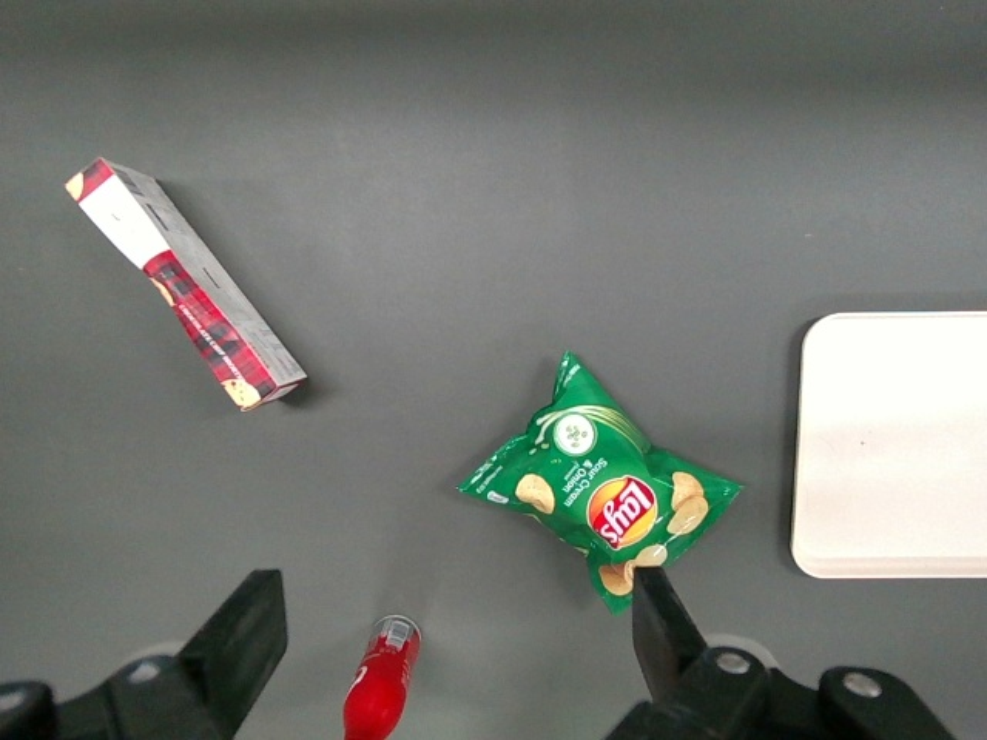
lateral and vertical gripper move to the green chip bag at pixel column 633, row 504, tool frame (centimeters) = right by 13.0, down by 11.4
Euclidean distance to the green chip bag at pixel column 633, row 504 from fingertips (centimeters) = 37.8
